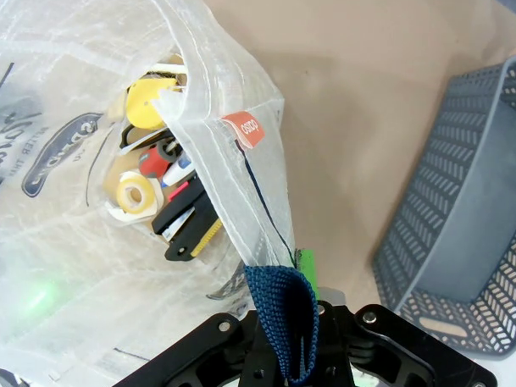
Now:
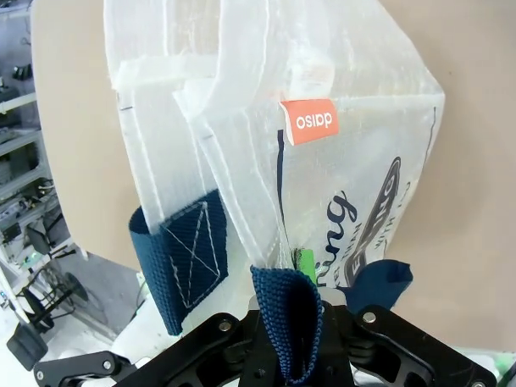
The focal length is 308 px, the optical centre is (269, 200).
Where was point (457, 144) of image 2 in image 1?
[307, 133]
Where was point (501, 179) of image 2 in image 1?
[348, 174]
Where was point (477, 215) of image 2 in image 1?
[320, 206]
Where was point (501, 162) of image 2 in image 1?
[350, 158]
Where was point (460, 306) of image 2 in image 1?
hidden
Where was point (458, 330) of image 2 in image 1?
hidden
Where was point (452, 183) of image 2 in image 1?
[296, 169]
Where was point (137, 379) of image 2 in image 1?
on the gripper
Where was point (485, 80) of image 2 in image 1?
[348, 81]
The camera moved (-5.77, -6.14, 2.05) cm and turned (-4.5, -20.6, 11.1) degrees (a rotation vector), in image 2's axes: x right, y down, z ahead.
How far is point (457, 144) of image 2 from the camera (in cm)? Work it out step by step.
Same point in image 1: (307, 133)
Lens distortion: too large to triangulate
Depth by eye ~ 28.2 cm
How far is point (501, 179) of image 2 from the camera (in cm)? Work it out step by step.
Same point in image 1: (348, 174)
Lens distortion: too large to triangulate
Depth by eye ~ 27.4 cm
